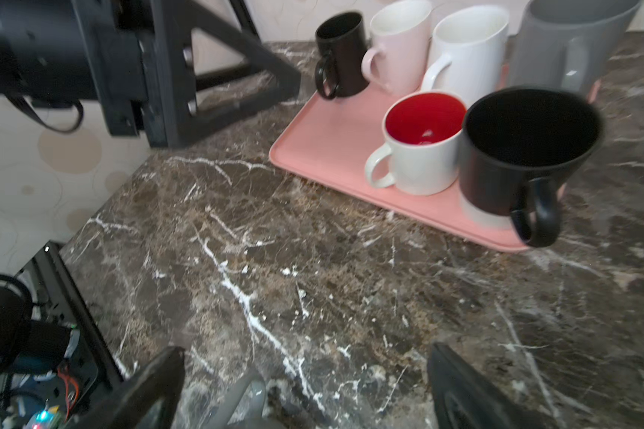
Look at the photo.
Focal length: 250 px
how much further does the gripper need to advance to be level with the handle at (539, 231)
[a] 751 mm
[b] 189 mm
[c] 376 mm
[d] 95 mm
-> [d] 95 mm
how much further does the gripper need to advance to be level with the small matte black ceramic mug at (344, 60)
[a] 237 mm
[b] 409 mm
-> [b] 409 mm
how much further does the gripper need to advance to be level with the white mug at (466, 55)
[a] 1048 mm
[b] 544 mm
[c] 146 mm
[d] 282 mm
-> [d] 282 mm
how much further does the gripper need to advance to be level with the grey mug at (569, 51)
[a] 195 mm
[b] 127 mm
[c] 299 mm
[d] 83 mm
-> [a] 195 mm
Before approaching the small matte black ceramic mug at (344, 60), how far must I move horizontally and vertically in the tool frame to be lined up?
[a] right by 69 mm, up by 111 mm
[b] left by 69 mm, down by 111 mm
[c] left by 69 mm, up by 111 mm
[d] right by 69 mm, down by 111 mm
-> [a] right by 69 mm, up by 111 mm
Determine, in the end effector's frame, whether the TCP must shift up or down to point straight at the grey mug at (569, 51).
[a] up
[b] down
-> [a] up
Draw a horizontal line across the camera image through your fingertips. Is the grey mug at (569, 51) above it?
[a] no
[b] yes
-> [b] yes
